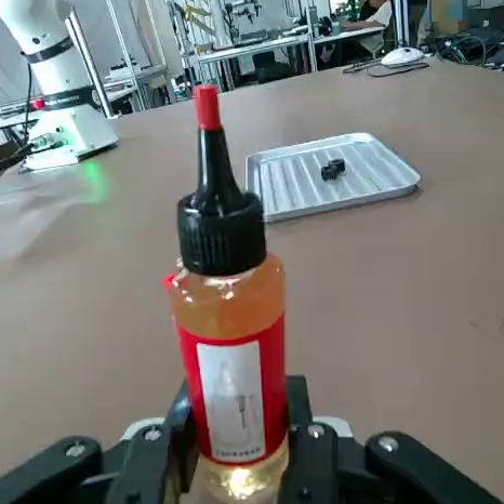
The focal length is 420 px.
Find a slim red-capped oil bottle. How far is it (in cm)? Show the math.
Pixel: (227, 288)
Edges: (170, 294), (284, 292)
Apparent size = √((284 − 170)² + (294 − 292)²) = 114 px
Physical size ≈ 3.0 cm
Depth = focal length × physical size / apparent size = 420 × 3.0 / 114 = 11.1 cm
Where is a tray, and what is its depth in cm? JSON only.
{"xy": [282, 174], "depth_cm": 59.0}
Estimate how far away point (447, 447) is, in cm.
20.0
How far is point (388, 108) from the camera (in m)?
0.84
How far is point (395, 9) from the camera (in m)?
1.47
